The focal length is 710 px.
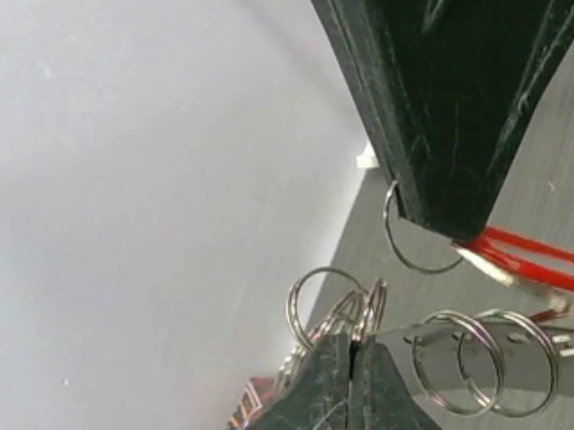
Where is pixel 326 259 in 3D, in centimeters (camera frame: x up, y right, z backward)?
(-5.7, 5.1, -88.2)

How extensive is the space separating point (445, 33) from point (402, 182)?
1.01 inches

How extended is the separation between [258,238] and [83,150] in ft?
0.725

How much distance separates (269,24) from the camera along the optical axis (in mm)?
865

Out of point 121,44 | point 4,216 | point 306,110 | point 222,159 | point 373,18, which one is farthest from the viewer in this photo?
point 306,110

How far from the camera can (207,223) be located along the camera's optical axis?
826 millimetres

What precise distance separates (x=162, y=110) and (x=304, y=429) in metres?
0.737

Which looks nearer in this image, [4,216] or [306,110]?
[4,216]

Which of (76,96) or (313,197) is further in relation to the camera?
(313,197)

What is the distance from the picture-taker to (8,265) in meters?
0.723

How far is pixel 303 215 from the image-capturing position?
2.908ft

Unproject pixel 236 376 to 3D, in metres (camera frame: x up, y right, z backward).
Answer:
(-0.194, -0.059, -0.839)

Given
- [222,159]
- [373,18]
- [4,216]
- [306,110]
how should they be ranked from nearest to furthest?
[373,18]
[4,216]
[222,159]
[306,110]

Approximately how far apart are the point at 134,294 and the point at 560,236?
451 mm

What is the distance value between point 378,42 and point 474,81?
0.018 metres

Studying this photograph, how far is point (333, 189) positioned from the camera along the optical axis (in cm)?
90.7

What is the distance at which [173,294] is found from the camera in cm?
80.4

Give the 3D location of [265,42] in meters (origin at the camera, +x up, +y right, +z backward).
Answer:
(0.204, -0.024, -0.863)

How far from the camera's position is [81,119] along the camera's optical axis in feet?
2.496

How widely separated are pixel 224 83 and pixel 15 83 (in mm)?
223

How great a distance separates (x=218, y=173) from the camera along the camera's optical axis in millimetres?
832

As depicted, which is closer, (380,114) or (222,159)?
(380,114)

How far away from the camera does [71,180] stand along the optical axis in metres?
0.754
